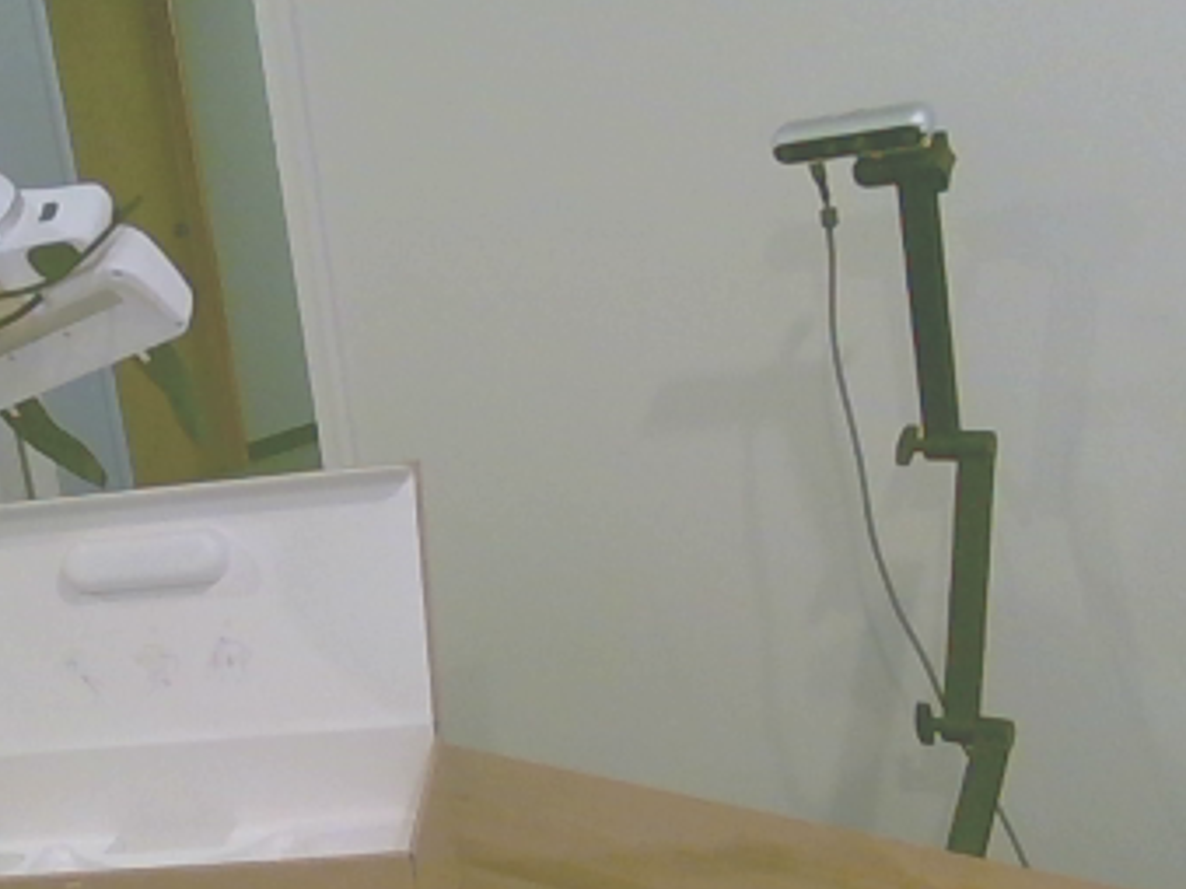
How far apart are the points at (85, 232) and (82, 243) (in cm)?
0.7
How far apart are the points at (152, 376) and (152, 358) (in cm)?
1.5
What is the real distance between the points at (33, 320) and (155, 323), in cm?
8.1
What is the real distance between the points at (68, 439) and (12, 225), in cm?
18.2
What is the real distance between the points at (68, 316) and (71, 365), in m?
0.038
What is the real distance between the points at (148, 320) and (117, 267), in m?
0.047
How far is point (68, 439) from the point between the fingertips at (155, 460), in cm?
6.4
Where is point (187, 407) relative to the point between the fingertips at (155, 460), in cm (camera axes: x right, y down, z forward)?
3.1, -3.4, -4.8
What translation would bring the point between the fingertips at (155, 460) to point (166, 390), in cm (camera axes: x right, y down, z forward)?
1.8, -4.5, -5.9
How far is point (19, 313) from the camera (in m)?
0.886
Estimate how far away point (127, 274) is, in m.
0.872
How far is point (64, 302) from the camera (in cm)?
89.7
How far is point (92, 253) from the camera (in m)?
0.852
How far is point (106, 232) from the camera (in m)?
0.862
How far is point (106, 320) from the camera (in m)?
0.904
